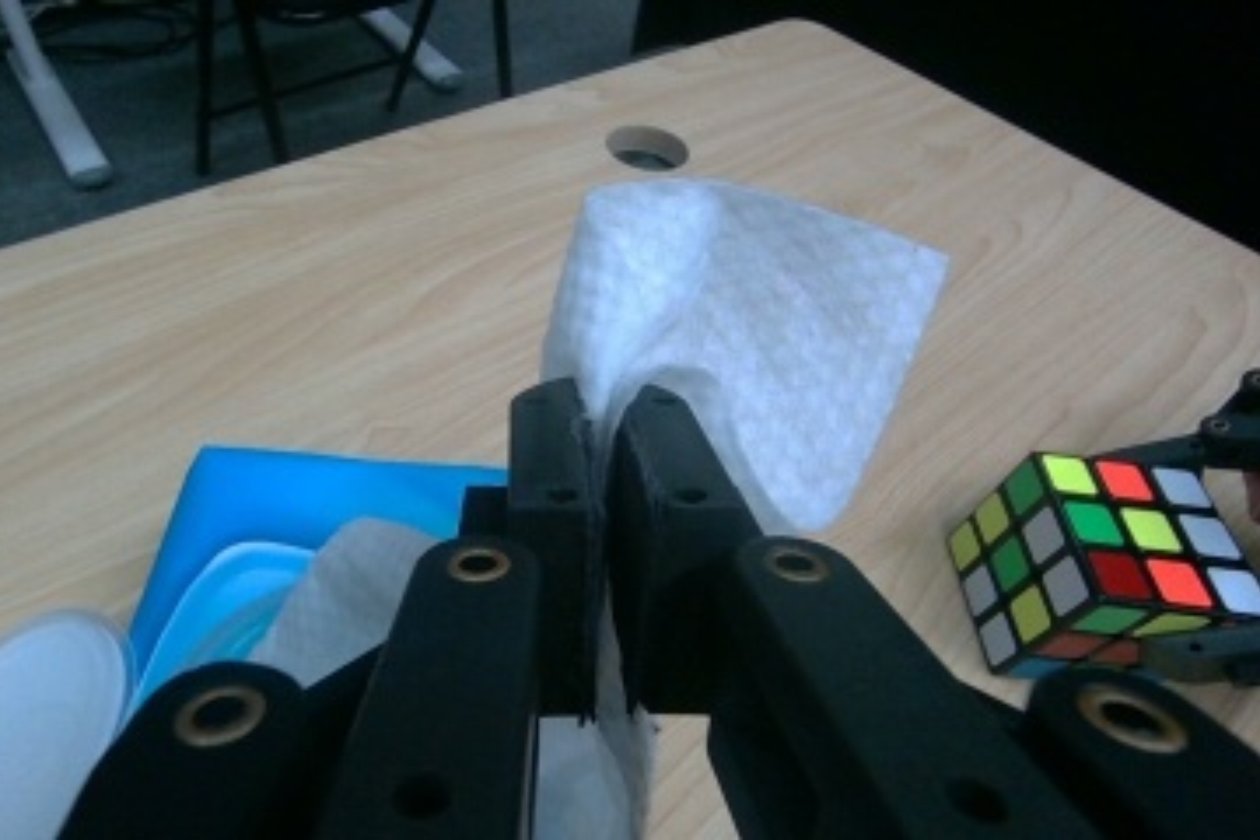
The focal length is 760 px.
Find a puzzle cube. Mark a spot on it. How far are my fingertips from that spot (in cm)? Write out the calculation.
Where the fingertips would meet: pixel (586, 471), depth ≈ 11.4 cm
Puzzle cube: pixel (1097, 551), depth ≈ 22.6 cm
Forward = object depth - fingertip depth = 22.6 - 11.4 = 11.2 cm
Right of the fingertips ≈ 16.3 cm
Down from the fingertips ≈ 3.2 cm
Total distance = sqrt(forward^2 + right^2 + down^2) = sqrt(11.2^2 + 16.3^2 + 3.2^2) = 20.0 cm
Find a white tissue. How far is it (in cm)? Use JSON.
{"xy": [747, 302], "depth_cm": 11.4}
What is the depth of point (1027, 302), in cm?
39.0
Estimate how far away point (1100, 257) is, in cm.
42.3
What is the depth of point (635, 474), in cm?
8.7
